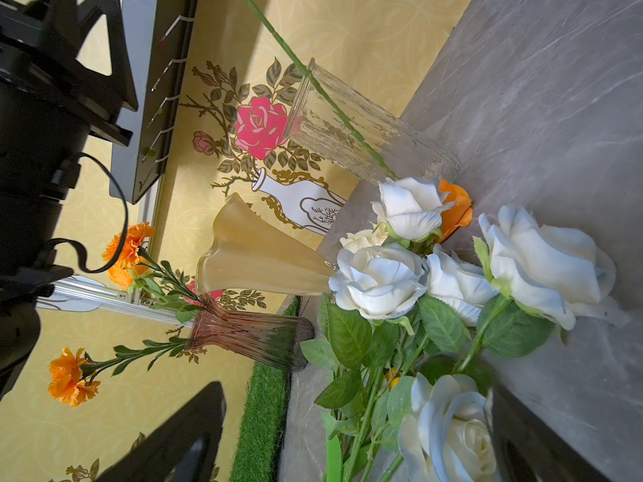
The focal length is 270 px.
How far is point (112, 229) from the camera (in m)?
0.689
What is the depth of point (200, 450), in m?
0.085
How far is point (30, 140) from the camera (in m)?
0.165
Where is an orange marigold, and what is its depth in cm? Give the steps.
Pixel: (72, 390)
Endpoints: (59, 357), (81, 402)
Size in the image = sqrt((81 - 59)^2 + (402 - 357)^2) = 50 px
True size: about 7.0 cm
Depth = focal length * true size / size in the image = 270 * 7.0 / 50 = 37.8 cm
